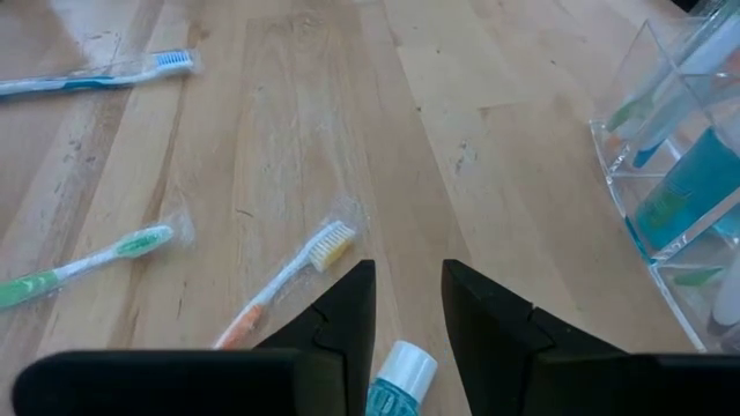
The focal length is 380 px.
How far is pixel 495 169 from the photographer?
0.26 meters

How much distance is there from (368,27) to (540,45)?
165mm

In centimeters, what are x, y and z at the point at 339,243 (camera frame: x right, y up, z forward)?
(-1.9, -1.9, 21.8)

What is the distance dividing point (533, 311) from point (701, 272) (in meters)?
0.19

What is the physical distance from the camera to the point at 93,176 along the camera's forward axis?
0.26 metres

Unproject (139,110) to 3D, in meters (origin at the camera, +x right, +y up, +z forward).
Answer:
(-0.188, 0.081, 0.300)

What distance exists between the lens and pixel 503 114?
0.29 meters

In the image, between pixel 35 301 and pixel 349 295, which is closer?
pixel 349 295

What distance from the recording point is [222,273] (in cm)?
21.3

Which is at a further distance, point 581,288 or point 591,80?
point 591,80

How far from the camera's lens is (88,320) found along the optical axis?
0.648ft

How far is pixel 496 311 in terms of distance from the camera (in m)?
0.07

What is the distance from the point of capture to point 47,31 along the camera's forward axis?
37.7cm

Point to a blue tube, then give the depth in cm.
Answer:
[694,185], 18.0 cm

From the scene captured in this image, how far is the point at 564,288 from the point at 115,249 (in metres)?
0.25

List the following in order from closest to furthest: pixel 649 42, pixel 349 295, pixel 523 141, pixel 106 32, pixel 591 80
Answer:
pixel 349 295, pixel 523 141, pixel 591 80, pixel 649 42, pixel 106 32

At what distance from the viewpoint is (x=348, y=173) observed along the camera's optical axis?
0.26 metres

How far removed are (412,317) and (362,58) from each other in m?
0.24
